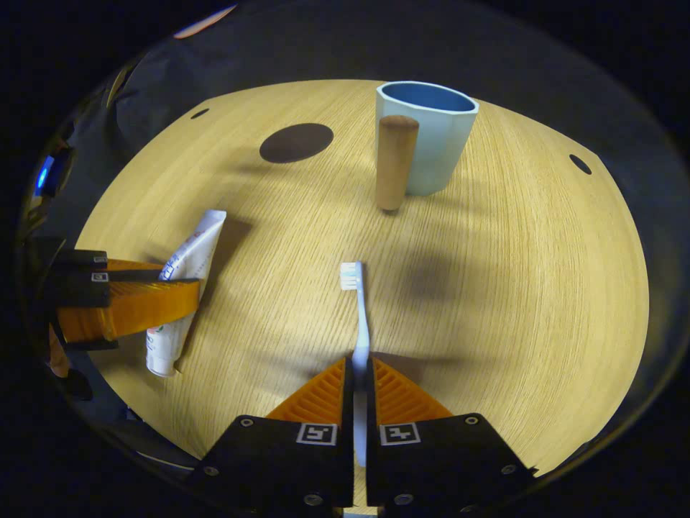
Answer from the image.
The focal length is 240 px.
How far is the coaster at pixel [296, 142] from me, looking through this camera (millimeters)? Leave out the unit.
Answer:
255
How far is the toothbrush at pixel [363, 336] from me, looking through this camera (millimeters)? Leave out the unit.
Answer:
149
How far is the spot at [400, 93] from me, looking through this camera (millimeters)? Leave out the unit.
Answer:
151
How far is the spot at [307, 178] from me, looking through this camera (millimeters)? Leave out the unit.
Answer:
225
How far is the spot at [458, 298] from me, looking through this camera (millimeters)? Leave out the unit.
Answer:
164
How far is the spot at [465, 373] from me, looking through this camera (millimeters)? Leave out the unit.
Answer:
139
